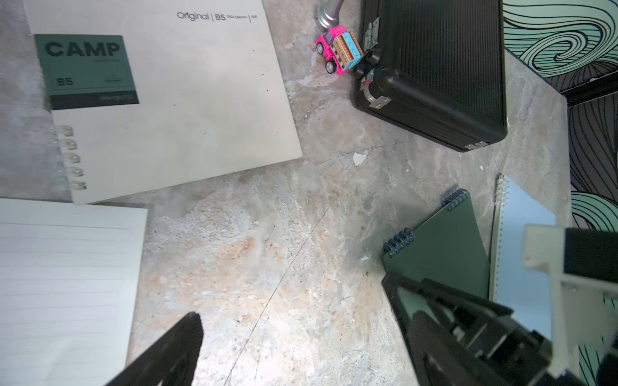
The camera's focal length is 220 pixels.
In this image, the dark green notebook seen at (438, 252) sits on the gripper's right.
Aligning the fingers with the beige notebook seen at (162, 74), as seen in the wrist camera, takes a vertical move of 9.2 cm up.
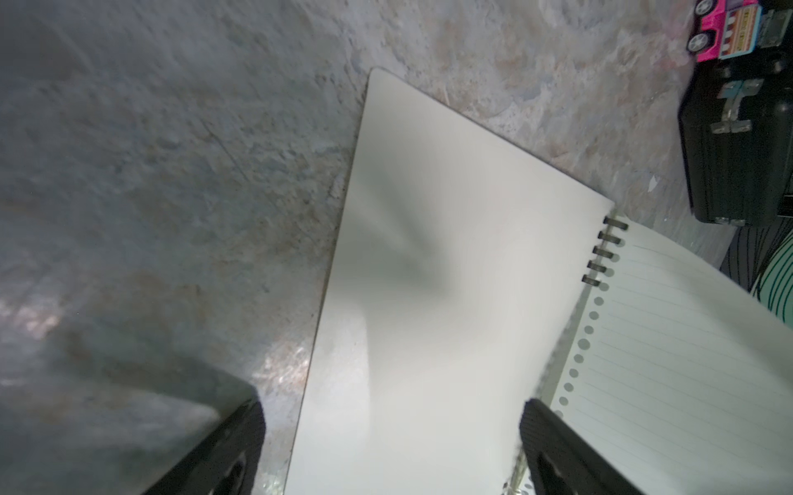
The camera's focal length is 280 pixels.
In this image, the beige notebook seen at (469, 231) sits on the gripper's right.
Aligning the fingers with the beige notebook seen at (469, 231), as seen in the wrist camera, takes a vertical move of 3.6 cm up.
